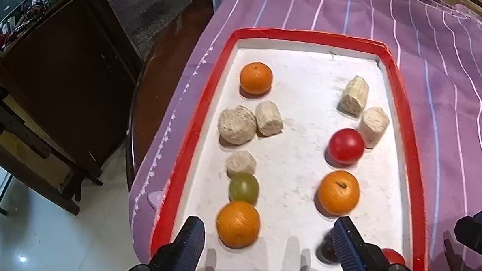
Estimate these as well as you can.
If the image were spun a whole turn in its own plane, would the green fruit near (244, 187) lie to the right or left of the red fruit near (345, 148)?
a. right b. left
b
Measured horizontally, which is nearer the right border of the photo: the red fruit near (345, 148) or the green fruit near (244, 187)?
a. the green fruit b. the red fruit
b
